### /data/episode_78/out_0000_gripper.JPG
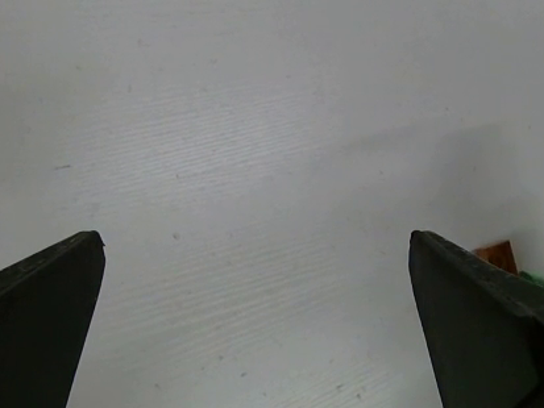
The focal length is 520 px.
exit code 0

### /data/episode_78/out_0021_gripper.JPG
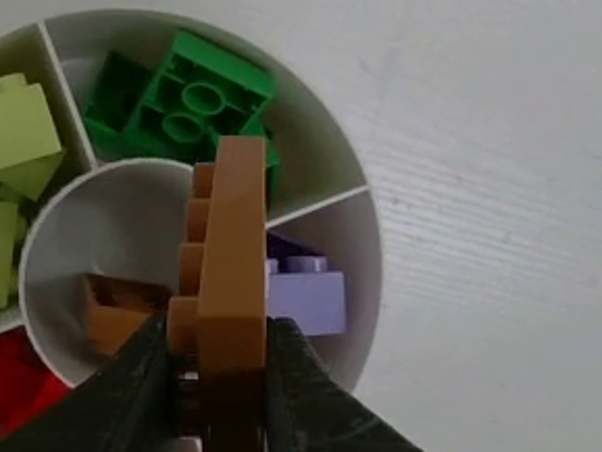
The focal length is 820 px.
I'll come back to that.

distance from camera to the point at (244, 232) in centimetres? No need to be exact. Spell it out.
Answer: fourteen centimetres
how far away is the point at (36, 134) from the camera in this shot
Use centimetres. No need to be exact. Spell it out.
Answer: twenty-two centimetres
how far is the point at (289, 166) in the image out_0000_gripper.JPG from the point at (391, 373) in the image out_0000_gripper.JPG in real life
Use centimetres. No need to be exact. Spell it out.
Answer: eighteen centimetres
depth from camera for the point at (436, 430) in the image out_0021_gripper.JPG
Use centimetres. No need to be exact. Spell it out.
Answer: thirty-six centimetres
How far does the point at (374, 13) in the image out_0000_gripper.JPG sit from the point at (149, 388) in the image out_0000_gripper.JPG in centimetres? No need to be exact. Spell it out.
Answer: thirty-four centimetres
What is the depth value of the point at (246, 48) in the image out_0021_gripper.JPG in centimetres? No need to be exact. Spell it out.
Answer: twenty-three centimetres
